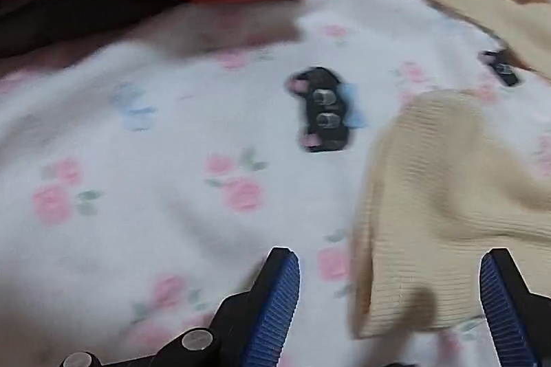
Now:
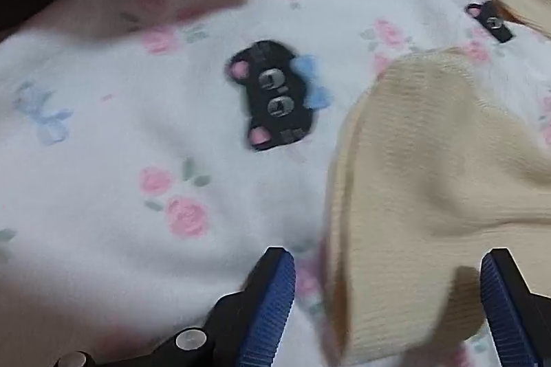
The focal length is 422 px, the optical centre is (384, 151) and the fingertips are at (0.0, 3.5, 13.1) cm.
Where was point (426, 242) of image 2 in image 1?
[434, 243]
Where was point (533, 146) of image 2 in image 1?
[527, 175]
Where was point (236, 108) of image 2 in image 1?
[294, 115]
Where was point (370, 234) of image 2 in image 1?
[391, 231]
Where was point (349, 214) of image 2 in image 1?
[375, 212]
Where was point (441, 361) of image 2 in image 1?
[437, 345]
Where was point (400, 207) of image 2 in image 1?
[415, 213]
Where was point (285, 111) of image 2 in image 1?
[329, 125]
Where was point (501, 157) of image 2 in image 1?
[499, 182]
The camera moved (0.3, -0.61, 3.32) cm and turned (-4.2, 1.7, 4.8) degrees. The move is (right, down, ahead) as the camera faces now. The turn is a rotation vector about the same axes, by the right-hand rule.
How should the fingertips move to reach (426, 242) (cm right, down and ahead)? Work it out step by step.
In image 1: (434, 243)
Lens distortion: small
Without the rotation = (434, 243) rotated by (4.2, -1.7, -4.8) degrees = (427, 207)
Shift in y = 207 - 242 = -35 px
Pixels from centre = 207 - 151 = 56 px
Depth = (focal length × move down - pixels from centre × move ahead) / shift = (422 × (-0.61) - 56 × 3.32) / (-35) = (-257.42 - 185.92) / (-35) = -443.34 / (-35) = 12.7 cm
Right of the camera = (x - centre x) × depth / focal length = (426 - 384) × 12.7 / 422 = 1.3 cm
Down from the camera = (y - centre y) × depth / focal length = (242 - 151) × 12.7 / 422 = 2.7 cm
Offset = (right, down, depth) - fingertips = (1.3, 2.7, 12.7) - (0.0, 3.5, 13.1) = (1.3, -0.8, -0.4) cm
Between the fingers? yes
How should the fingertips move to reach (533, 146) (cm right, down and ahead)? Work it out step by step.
In image 1: (527, 175)
Lens distortion: small
Without the rotation = (527, 175) rotated by (4.2, -1.7, -4.8) degrees = (513, 133)
Shift in x = 513 - 533 = -20 px
Pixels from centre = 513 - 384 = 129 px
Depth = (focal length × move right - pixels from centre × move ahead) / shift = (422 × 0.3 - 129 × 3.32) / (-20) = (126.6 - 428.28) / (-20) = -301.68 / (-20) = 15.1 cm
Right of the camera ≈ 5.6 cm
Down from the camera ≈ -0.2 cm
Offset = (right, down, depth) - fingertips = (5.6, -0.2, 15.1) - (0.0, 3.5, 13.1) = (5.6, -3.7, 2.0) cm
Between the fingers? no
